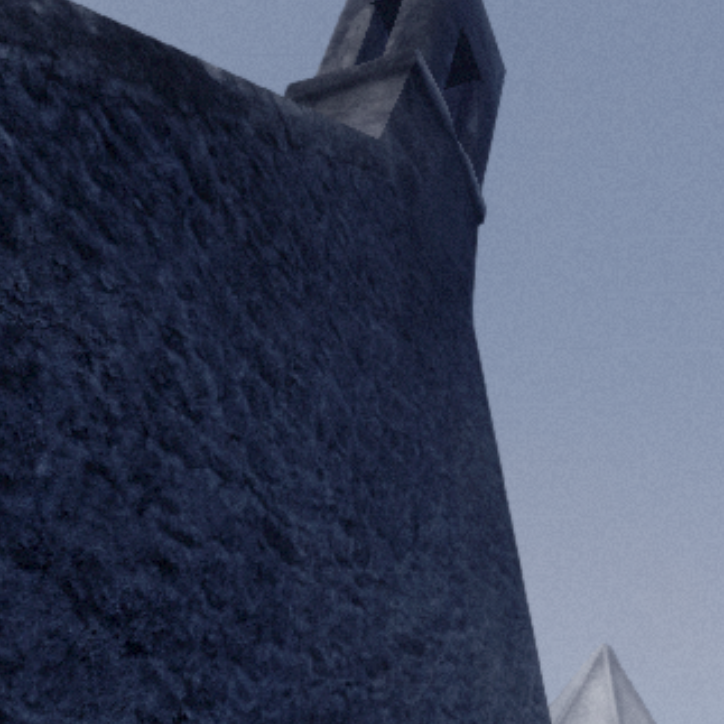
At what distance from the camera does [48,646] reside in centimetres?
256

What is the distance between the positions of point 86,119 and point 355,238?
2296 millimetres

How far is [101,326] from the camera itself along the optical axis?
2.99m

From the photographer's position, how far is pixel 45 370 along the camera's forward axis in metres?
2.72

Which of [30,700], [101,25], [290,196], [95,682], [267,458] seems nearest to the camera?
[30,700]

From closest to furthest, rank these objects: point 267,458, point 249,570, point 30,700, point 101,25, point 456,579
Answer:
1. point 30,700
2. point 101,25
3. point 249,570
4. point 267,458
5. point 456,579

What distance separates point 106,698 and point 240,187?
2566 millimetres

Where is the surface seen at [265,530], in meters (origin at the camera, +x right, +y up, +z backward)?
(-0.52, -0.93, -3.82)

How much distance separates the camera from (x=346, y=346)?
4.84m

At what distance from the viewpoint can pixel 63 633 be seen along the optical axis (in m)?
2.63

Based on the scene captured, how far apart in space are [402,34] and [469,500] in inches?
173

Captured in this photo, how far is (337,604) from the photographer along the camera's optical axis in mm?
4407

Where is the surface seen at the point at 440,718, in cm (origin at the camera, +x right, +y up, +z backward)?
(62, -281, -529)

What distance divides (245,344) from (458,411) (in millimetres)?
2987

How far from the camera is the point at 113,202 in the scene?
3.13 metres

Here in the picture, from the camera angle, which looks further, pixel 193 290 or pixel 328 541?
pixel 328 541

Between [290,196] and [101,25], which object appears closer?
[101,25]

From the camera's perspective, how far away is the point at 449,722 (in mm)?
5391

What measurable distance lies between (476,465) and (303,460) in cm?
273

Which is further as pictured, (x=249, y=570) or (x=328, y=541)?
(x=328, y=541)

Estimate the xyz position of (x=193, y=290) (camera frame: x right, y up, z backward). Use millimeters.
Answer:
(-789, 315, -3522)

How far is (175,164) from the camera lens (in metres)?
3.51

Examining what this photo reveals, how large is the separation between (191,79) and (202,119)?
20 centimetres
